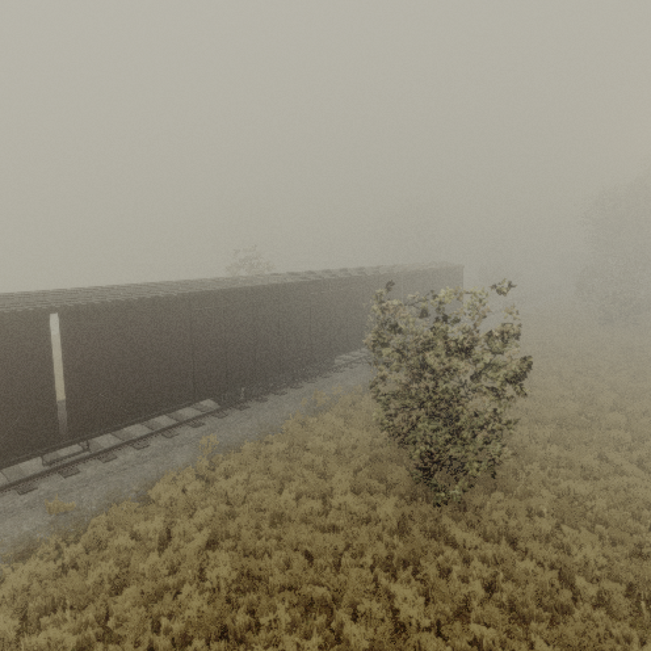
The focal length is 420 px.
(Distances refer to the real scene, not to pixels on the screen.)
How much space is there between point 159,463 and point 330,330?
9196 mm

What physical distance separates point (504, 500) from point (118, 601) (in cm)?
893

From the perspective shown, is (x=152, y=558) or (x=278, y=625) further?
(x=152, y=558)

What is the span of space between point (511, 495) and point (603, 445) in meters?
4.82

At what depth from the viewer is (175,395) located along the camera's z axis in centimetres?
1322

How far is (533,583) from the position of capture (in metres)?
8.45

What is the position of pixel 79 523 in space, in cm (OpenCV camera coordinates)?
(-598, 475, 1023)

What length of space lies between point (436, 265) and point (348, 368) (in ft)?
35.7

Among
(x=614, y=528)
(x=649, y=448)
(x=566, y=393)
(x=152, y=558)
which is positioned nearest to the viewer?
(x=152, y=558)

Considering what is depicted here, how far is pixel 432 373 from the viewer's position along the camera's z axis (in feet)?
35.0

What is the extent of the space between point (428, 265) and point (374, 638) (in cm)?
2317

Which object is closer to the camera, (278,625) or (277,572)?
(278,625)

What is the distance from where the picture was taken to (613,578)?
8.94 meters

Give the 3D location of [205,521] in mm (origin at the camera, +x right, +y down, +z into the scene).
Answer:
(-2894, 4642, 10223)

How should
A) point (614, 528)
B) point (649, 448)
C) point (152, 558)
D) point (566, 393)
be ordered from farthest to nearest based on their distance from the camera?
point (566, 393), point (649, 448), point (614, 528), point (152, 558)

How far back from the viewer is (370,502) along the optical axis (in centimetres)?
1138

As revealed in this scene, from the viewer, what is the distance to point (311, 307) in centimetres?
1801

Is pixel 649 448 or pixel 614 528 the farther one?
pixel 649 448

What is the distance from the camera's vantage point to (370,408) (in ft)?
57.4

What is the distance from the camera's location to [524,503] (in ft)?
35.2

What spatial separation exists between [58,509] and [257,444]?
18.6 feet

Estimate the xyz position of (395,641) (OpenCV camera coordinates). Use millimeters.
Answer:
(1181, 5422, 7729)
